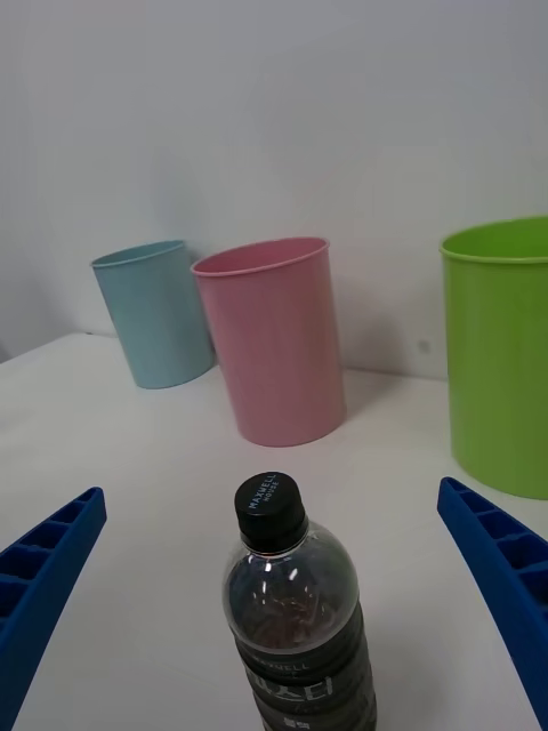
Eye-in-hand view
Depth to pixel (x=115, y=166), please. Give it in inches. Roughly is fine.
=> It's about 32 in away.
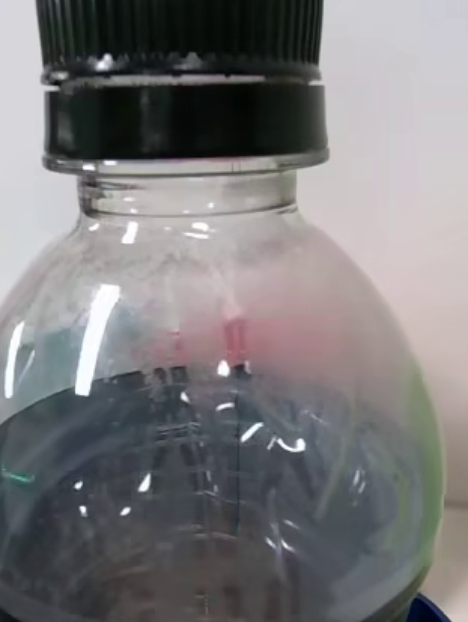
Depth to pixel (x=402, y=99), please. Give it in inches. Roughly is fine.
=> It's about 17 in away.
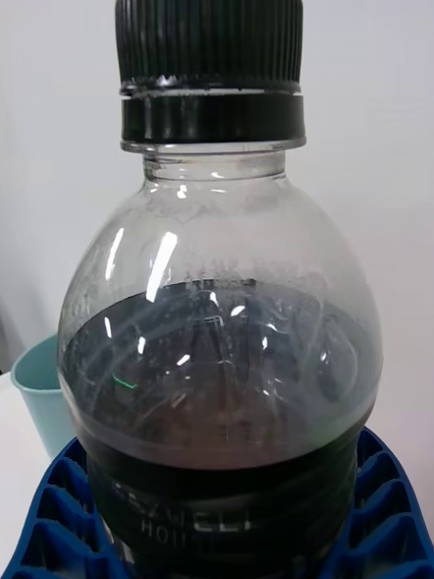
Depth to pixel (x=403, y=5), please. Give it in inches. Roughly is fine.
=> It's about 7 in away.
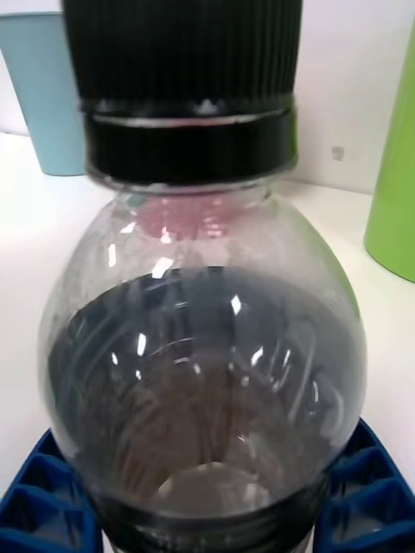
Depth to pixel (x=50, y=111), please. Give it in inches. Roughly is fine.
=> It's about 20 in away.
